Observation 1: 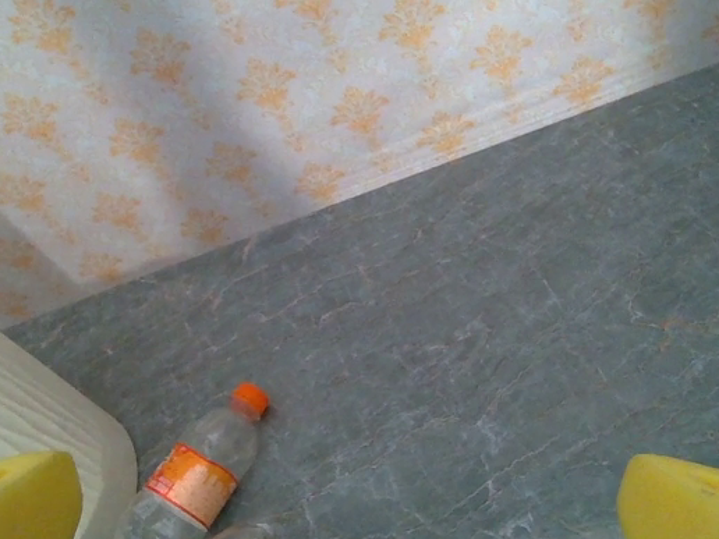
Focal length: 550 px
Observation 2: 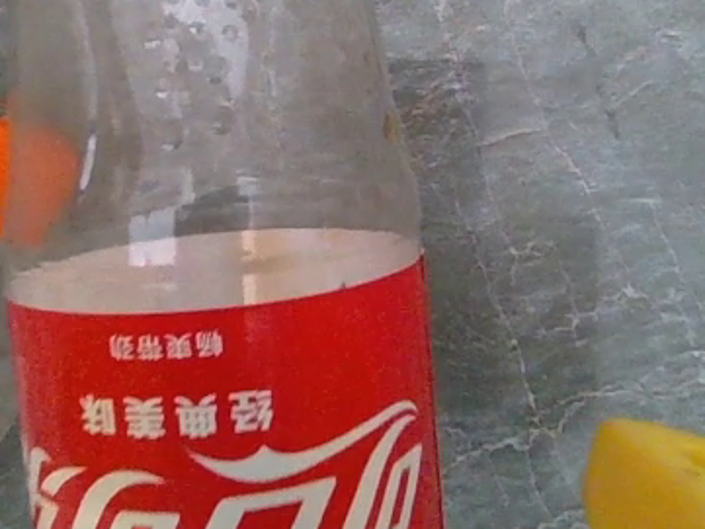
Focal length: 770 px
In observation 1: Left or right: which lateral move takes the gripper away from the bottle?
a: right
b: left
a: right

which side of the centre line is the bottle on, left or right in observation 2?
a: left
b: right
a: left

